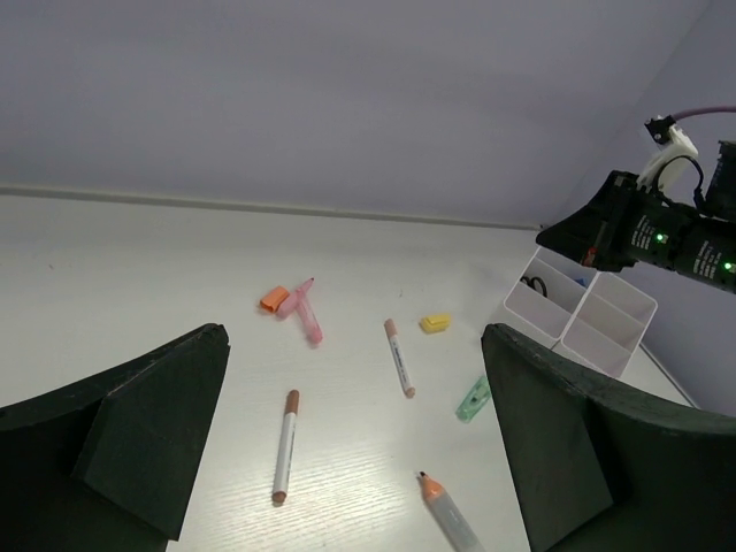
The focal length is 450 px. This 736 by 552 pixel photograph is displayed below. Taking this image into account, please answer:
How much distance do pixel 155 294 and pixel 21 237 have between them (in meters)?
0.18

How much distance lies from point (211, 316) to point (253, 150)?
29.0 cm

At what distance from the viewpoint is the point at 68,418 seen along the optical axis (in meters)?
0.07

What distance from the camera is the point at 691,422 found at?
0.210 feet

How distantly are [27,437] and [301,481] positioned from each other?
418 millimetres

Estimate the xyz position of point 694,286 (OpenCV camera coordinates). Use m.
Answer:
(0.578, 0.008, 0.797)

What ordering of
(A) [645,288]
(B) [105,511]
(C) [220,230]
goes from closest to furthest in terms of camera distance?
(B) [105,511] < (C) [220,230] < (A) [645,288]

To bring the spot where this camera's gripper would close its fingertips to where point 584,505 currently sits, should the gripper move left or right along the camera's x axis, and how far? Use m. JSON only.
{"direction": "right", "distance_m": 0.044}

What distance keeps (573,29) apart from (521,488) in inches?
32.63

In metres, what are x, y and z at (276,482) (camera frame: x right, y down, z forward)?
(-0.091, 0.191, 0.429)

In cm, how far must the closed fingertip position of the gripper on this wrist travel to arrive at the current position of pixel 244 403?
37.5

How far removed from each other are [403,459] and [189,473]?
41.5cm

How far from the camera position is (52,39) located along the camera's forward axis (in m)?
0.52

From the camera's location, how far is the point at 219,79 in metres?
0.61

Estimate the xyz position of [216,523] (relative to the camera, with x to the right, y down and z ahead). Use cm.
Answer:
(-13.6, 21.2, 39.1)

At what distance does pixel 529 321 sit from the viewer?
0.68m

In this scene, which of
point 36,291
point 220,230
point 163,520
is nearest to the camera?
point 163,520

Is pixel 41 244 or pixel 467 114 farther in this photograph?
pixel 467 114

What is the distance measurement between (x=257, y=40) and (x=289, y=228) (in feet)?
0.89

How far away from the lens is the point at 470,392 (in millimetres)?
597

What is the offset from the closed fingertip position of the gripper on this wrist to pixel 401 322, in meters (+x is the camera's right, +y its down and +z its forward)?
(0.051, 0.042, 0.506)

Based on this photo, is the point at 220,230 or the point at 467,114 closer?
the point at 220,230

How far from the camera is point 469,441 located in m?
0.54

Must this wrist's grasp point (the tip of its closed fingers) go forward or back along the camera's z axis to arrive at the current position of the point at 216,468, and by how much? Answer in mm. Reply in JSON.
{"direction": "forward", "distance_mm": 275}

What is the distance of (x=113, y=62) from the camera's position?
0.56m

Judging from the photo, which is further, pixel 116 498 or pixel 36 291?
pixel 36 291

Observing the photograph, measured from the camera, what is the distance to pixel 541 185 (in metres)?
0.98
